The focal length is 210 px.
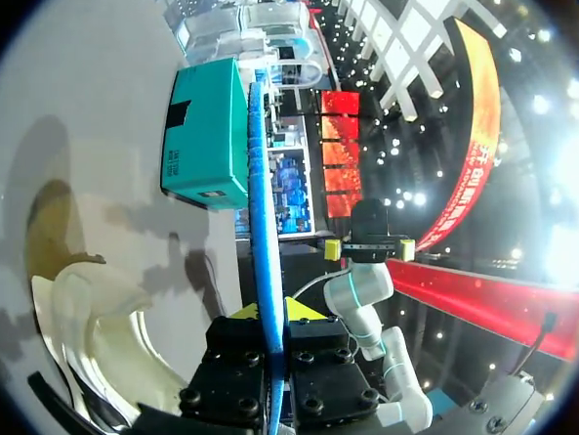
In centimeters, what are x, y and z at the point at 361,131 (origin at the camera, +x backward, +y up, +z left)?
(-634.5, 294.8, -246.8)

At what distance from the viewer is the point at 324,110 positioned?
614.3cm

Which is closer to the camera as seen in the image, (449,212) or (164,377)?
(164,377)

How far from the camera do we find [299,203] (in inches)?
265.30

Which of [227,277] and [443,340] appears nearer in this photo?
[227,277]

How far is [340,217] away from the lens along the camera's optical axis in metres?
6.815

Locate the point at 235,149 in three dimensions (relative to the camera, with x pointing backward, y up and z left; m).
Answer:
(-0.694, 0.245, 0.191)

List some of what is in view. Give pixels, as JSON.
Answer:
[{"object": "insole", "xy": [260, 186]}]

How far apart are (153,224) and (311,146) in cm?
669.0

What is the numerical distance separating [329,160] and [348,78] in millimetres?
3483

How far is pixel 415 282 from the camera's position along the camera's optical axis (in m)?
4.103

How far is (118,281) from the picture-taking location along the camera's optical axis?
0.191 meters

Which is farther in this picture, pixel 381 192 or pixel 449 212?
pixel 381 192

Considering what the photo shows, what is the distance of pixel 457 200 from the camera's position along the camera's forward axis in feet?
10.835

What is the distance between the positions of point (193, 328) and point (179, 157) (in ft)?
1.198

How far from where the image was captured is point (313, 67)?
15.790 ft

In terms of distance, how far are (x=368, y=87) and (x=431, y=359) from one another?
8983 mm

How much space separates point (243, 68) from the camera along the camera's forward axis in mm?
4199
